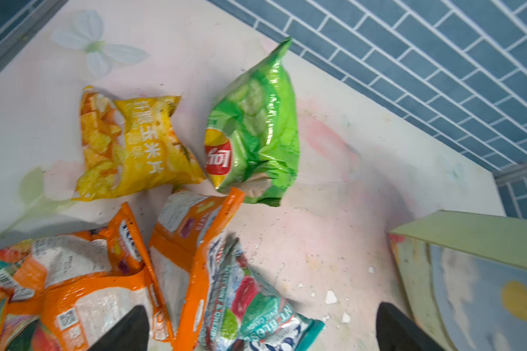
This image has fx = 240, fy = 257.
1. If you swept your eyes up from the bottom edge of the picture, which of the orange pack at pixel (188, 241) or the yellow pack at pixel (137, 157) would you come to first?
The orange pack.
2. Sorting by position in the frame with the highest in the image listed first, which of the orange pack at pixel (188, 241) or the yellow pack at pixel (137, 157) comes first?
The yellow pack.
